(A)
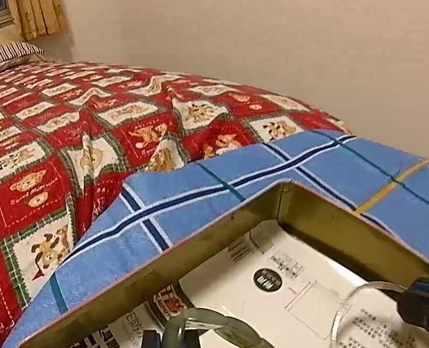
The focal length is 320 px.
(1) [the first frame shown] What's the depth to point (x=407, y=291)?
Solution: 14 cm
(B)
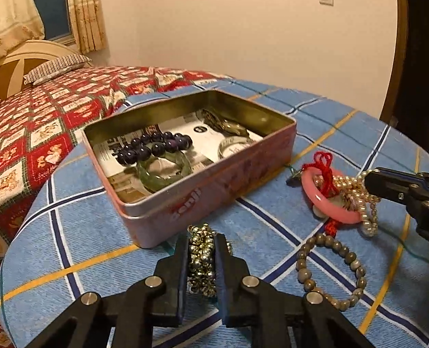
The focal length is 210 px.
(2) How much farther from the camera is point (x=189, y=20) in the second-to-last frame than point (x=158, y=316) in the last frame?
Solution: 165 cm
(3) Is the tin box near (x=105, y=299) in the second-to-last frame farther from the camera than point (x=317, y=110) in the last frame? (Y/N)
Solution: N
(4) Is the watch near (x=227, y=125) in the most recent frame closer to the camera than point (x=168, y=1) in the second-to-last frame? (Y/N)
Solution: Y
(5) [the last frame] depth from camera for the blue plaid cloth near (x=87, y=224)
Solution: 15 cm
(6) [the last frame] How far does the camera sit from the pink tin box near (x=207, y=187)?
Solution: 15 cm
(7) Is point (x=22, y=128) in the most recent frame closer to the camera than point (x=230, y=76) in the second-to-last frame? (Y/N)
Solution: Y
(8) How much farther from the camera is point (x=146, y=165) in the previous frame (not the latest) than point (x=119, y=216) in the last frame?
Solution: 18 cm
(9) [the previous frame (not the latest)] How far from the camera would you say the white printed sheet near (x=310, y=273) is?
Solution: 20 cm
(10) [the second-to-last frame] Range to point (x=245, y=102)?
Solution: 50 cm
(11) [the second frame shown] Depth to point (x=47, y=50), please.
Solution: 125 cm
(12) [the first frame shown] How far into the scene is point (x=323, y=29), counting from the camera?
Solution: 122 cm
